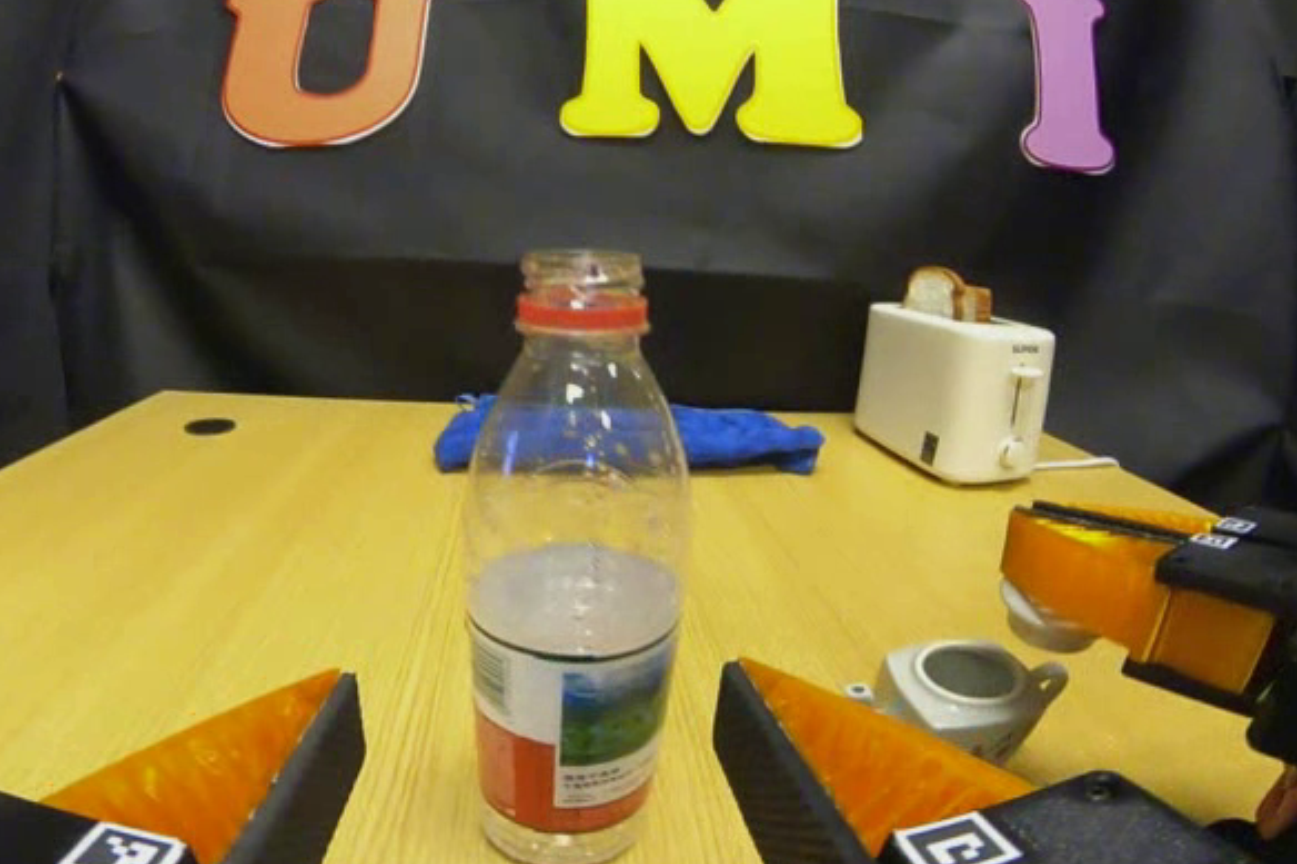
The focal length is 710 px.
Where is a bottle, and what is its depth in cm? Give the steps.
Position in the image: (576, 578)
Edge pixels: (465, 560), (687, 560)
Size in the image = 687 − 465 = 222 px
True size ≈ 5.4 cm
Depth = focal length × true size / size in the image = 710 × 5.4 / 222 = 17.3 cm
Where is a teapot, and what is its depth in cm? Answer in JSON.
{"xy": [962, 689], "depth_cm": 19.9}
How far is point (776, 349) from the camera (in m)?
0.739
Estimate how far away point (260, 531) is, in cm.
43.0
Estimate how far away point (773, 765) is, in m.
0.105
